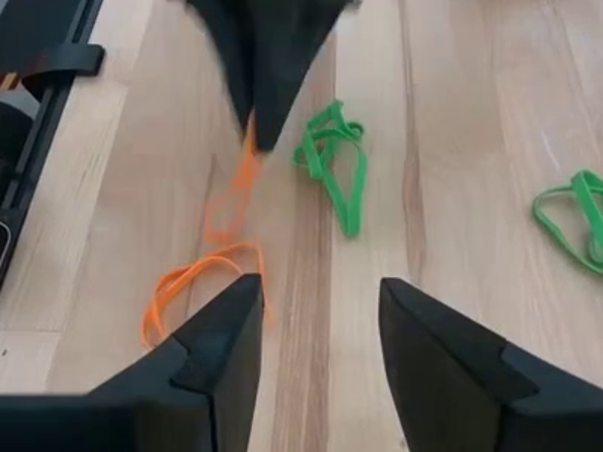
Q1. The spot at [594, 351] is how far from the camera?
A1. 0.219m

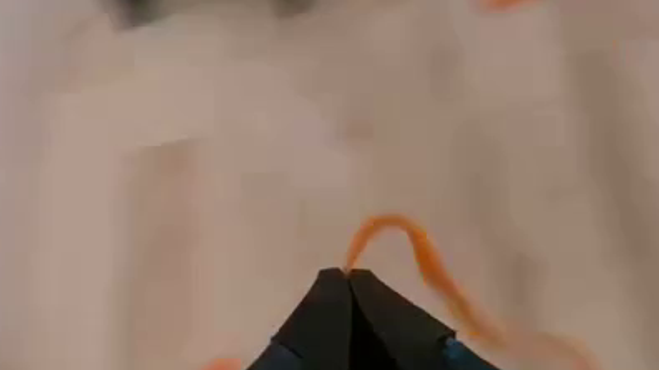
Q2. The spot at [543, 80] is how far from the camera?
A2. 0.264m

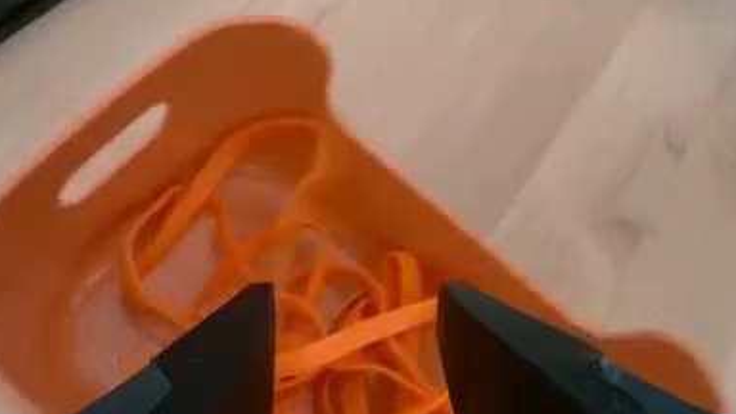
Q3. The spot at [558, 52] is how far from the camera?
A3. 0.263m

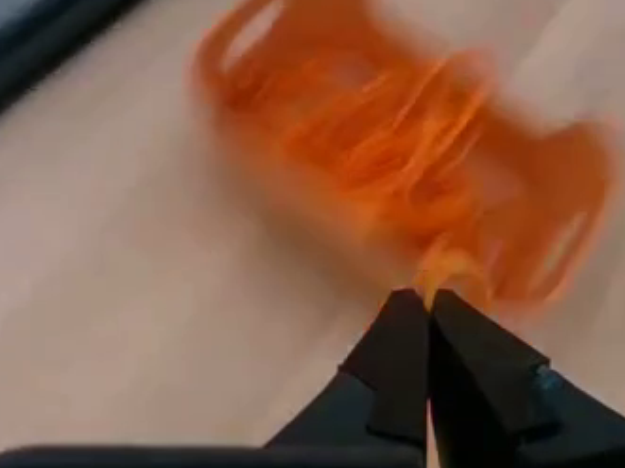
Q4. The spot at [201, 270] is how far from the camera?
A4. 0.248m

